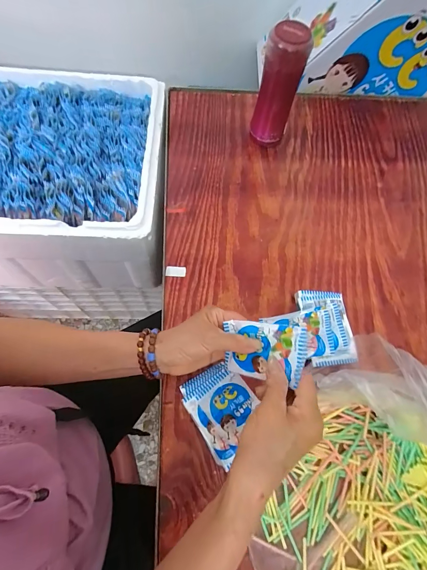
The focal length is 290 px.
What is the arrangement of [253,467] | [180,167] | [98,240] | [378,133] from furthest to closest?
[378,133] → [180,167] → [98,240] → [253,467]

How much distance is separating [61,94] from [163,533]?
0.800m

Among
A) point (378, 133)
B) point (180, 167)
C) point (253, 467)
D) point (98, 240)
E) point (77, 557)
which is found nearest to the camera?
point (253, 467)

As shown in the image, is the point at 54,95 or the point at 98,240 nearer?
the point at 98,240

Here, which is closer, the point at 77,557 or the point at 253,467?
the point at 253,467

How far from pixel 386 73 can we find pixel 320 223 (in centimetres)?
40.4

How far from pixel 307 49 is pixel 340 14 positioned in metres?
0.264

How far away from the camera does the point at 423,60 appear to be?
60.7cm

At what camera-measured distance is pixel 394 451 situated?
378 millimetres

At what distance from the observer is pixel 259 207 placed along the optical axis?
0.536 m

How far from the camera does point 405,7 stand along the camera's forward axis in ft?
1.709

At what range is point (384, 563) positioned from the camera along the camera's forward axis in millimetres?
346

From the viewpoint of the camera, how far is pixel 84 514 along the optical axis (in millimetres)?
336

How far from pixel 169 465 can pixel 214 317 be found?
206mm

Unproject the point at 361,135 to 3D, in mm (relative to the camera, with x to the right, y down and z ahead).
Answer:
(314, -318, 619)

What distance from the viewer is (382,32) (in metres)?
0.559

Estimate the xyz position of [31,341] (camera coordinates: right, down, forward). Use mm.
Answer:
(-208, 64, 332)

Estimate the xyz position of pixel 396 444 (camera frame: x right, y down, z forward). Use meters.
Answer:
(0.239, 0.208, 0.380)

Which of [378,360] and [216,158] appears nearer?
[378,360]

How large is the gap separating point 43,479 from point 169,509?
0.573ft

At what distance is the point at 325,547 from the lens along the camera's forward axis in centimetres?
35.0

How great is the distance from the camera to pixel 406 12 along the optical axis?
528 mm

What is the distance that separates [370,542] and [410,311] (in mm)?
324
